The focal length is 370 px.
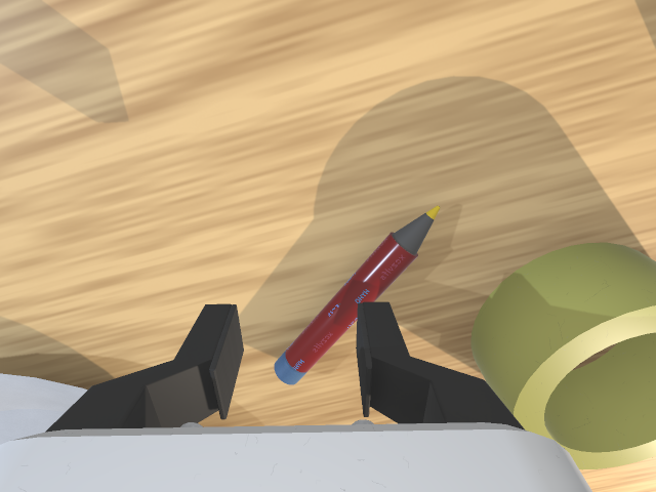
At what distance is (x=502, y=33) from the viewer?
134 mm

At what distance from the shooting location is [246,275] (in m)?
0.178

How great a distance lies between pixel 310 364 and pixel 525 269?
11.7 centimetres

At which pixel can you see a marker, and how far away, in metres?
(352, 293), 0.169 metres

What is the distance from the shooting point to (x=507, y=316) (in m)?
0.173

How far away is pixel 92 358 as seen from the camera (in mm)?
199

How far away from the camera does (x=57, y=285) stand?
0.579ft

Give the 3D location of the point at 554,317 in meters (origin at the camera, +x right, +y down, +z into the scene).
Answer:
(0.095, 0.030, 0.153)

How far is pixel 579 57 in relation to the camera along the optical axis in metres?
0.139

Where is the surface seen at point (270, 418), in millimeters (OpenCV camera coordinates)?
(-36, 107, 228)

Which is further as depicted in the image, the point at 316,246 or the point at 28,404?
the point at 28,404

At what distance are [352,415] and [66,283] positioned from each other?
0.175m

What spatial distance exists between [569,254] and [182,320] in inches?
7.60

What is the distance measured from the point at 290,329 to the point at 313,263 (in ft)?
0.139

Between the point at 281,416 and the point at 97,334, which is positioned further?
the point at 281,416

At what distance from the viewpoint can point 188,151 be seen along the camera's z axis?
14.9 centimetres

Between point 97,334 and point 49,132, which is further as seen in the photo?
point 97,334

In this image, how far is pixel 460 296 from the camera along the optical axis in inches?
7.48
